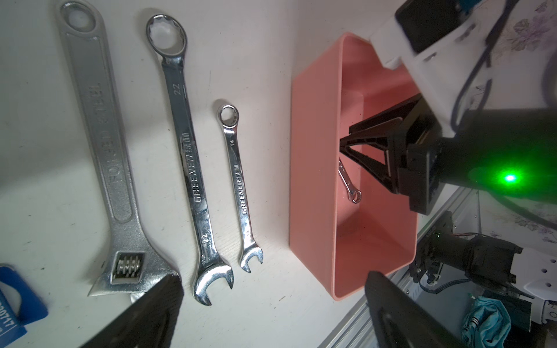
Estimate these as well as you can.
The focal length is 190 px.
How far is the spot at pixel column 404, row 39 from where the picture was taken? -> 12.8 cm.
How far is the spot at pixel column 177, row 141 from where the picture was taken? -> 18.1 cm.
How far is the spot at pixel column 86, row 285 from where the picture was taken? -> 15.7 cm.
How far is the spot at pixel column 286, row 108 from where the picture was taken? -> 23.7 cm.
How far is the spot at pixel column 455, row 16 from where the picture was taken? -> 11.1 cm.
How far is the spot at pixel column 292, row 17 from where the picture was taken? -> 23.2 cm.
